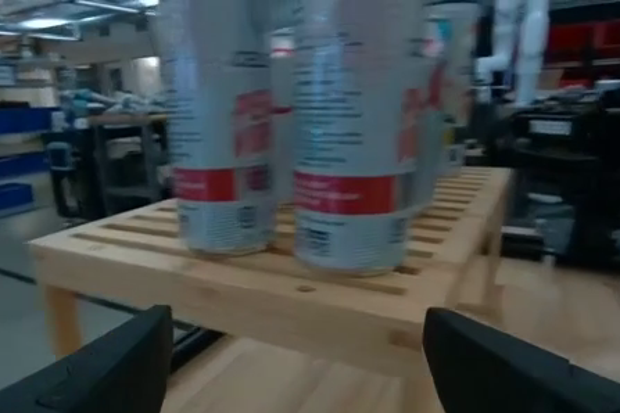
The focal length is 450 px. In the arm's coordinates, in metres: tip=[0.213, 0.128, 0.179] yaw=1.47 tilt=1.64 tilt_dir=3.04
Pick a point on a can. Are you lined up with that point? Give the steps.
Can: pixel (215, 63)
Spot straight below the gripper: below the picture
Offset right in the picture ≈ -0.033 m
Offset up in the picture ≈ 0.123 m
Picture right, in the arm's axes = (cos(yaw), sin(yaw)) = (cos(1.47), sin(1.47)) = (0.101, 0.995)
Picture up, in the arm's axes = (-sin(yaw), cos(yaw)) = (-0.995, 0.101)
Move = offset right · picture right + offset up · picture up = -0.033 · (0.101, 0.995) + 0.123 · (-0.995, 0.101) = (-0.126, -0.020) m
Target = tip + move = (0.213, 0.128) + (-0.126, -0.020) = (0.087, 0.108) m
Distance to move = √((-0.126)² + (-0.020)²) = 0.128 m
Lined up (within 0.02 m)? 0.128 ≥ 0.02, so no
